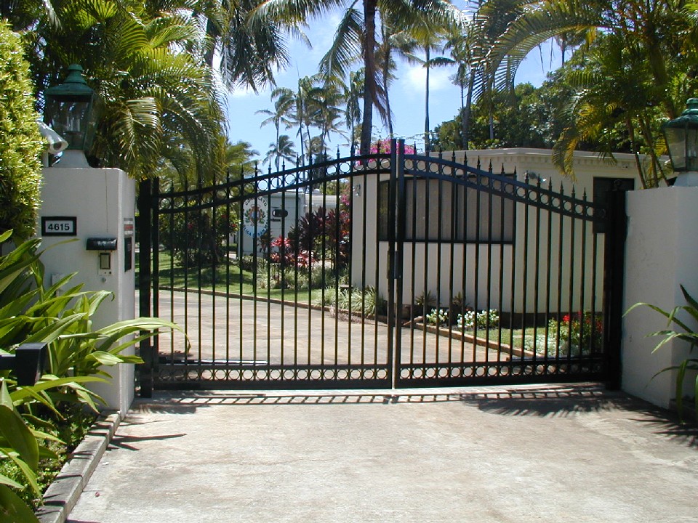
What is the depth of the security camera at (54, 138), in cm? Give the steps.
Edges: (37, 122), (67, 147)
Real size ≈ 33.9 cm
Size in the image = √((67 - 37)² + (147 - 122)²) = 39 px
Focal length ≈ 710 px
Depth = focal length × real size / size in the image = 710 × 33.9 / 39 = 617.2 cm
